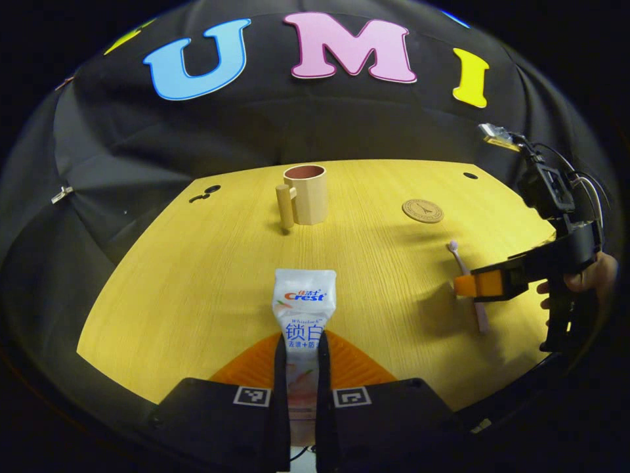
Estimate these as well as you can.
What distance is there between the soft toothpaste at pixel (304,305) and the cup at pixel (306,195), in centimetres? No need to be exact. 26 cm
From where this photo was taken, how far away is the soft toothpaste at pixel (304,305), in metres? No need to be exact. 0.13 m
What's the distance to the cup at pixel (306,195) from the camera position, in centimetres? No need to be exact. 35 cm
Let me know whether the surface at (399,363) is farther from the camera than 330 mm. no
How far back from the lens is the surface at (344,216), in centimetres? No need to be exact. 41 cm
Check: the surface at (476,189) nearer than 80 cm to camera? yes
